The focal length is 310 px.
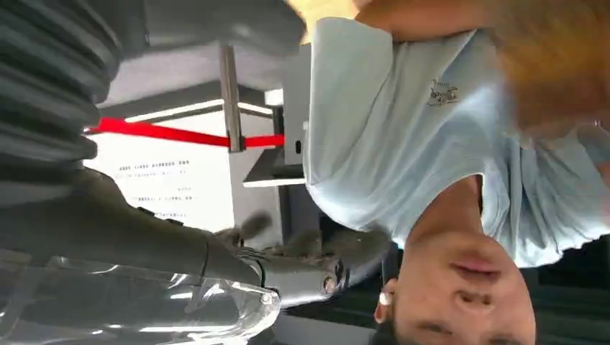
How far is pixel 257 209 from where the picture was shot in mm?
3210
